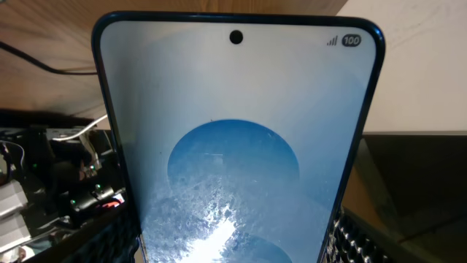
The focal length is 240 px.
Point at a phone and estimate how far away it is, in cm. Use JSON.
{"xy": [237, 90], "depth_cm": 6.8}
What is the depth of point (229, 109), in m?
0.071
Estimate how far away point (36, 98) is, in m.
0.417
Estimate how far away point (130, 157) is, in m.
0.079
